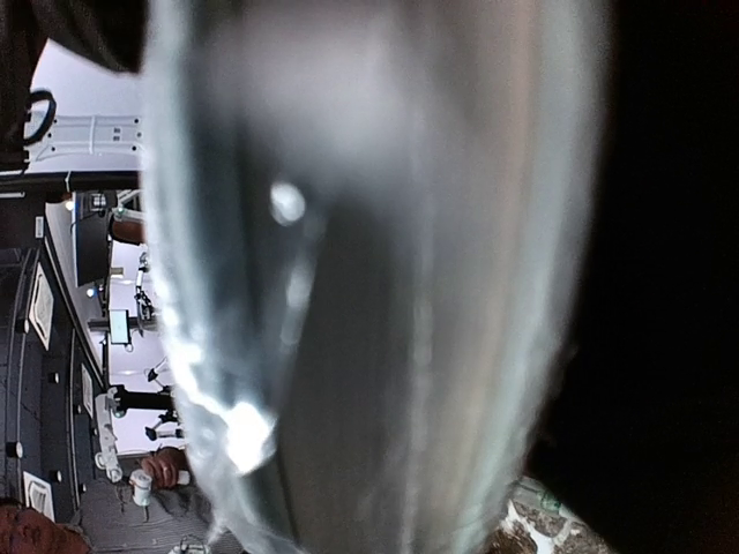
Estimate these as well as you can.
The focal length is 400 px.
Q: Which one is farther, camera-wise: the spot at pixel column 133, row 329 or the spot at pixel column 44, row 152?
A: the spot at pixel column 133, row 329
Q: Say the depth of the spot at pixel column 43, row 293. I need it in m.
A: 4.51 m
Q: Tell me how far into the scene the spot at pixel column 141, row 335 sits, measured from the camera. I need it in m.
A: 3.32 m
